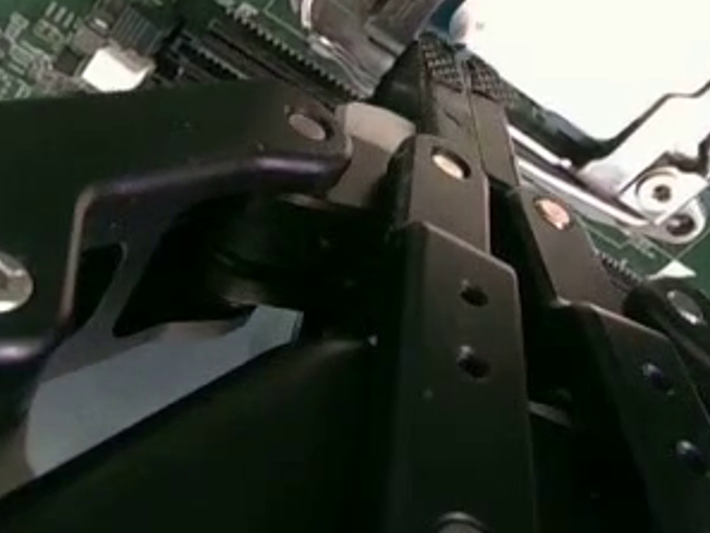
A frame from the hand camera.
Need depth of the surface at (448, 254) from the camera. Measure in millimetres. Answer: 97 mm
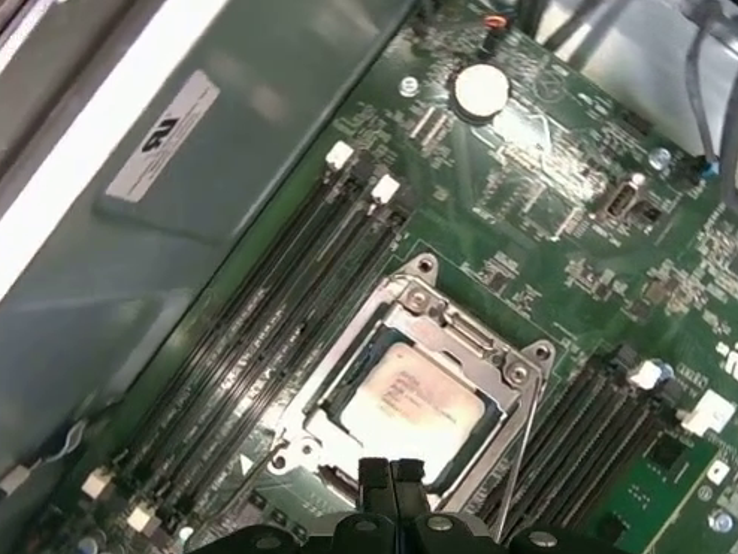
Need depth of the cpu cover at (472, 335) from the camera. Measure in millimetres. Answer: 223 mm
